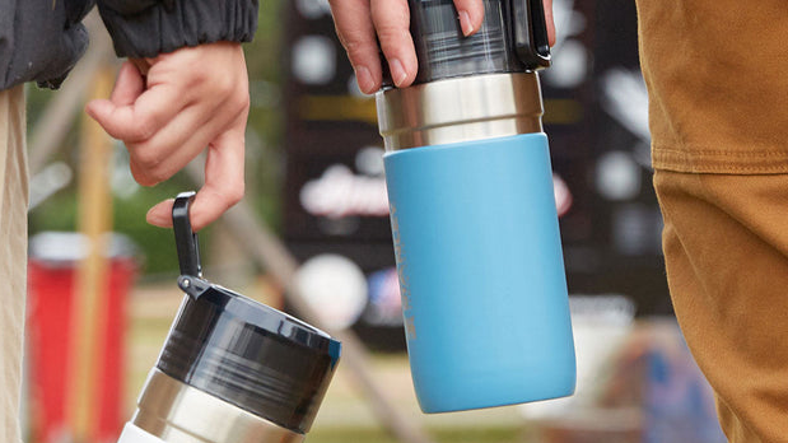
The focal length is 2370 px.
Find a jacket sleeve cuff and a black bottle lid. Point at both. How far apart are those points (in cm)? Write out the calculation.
Jacket sleeve cuff: at (186, 19), depth ≈ 105.4 cm
Black bottle lid: at (243, 344), depth ≈ 108.9 cm
Offset across the image ≈ 14.7 cm
Depth offset = 108.9 − 105.4 = 3.5 cm
Straight-line distance = √(offset across the image² + depth offset²) = √(14.7² + 3.5²) = 15.1 cm
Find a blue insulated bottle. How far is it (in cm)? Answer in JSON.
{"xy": [476, 204], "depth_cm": 109.7}
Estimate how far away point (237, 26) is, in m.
1.069
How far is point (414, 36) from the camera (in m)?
1.124
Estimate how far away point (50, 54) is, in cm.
105.2
